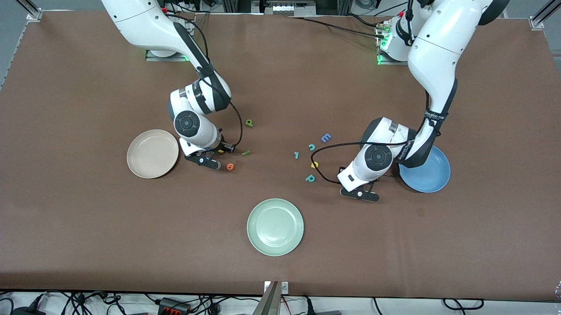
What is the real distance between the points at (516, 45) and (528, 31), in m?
0.11
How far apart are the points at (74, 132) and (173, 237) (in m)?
0.61
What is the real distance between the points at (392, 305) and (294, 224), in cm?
41.8
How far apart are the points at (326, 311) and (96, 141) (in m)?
1.07
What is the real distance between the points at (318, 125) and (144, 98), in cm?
74.0
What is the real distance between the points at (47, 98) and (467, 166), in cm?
173.2
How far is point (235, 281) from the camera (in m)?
0.97
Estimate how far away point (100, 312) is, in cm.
94.7
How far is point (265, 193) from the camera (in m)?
1.07
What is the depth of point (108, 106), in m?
1.19
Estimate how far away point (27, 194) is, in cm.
107.0
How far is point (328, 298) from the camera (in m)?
0.96
